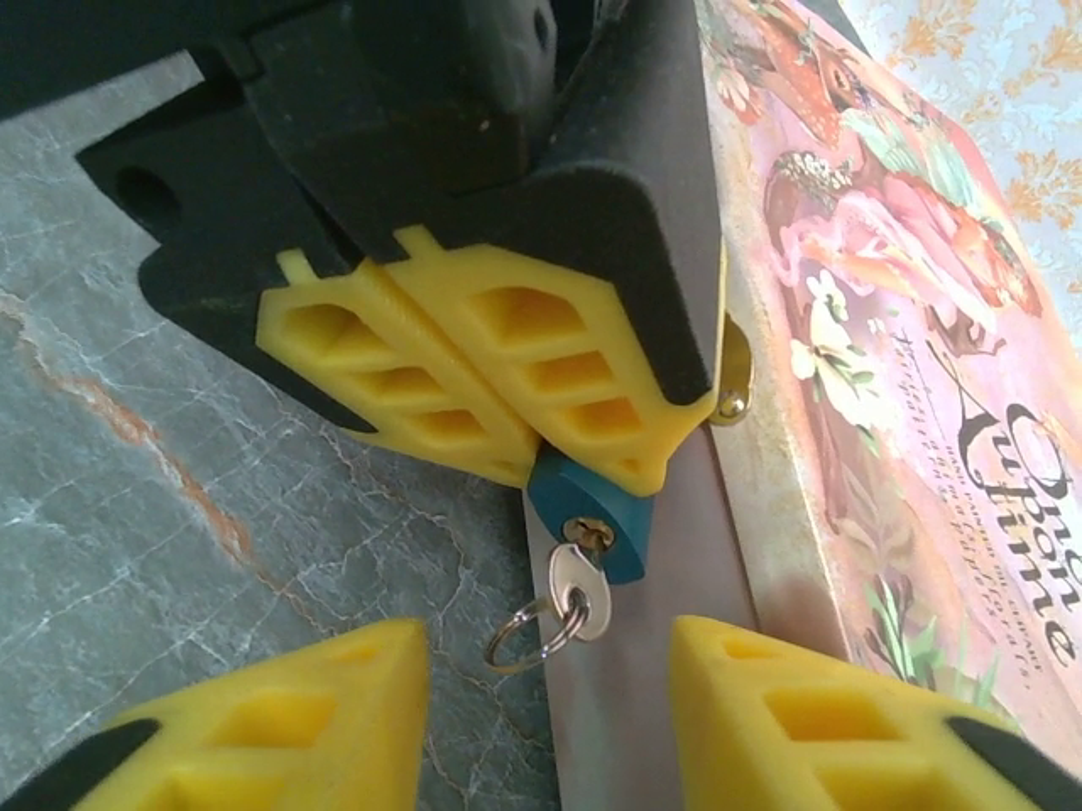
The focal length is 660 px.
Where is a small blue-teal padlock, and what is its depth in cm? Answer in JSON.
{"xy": [572, 499], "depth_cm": 9.7}
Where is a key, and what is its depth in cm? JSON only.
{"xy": [580, 600], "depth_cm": 10.0}
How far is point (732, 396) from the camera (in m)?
0.12
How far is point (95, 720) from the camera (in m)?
0.12
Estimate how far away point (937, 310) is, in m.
0.17
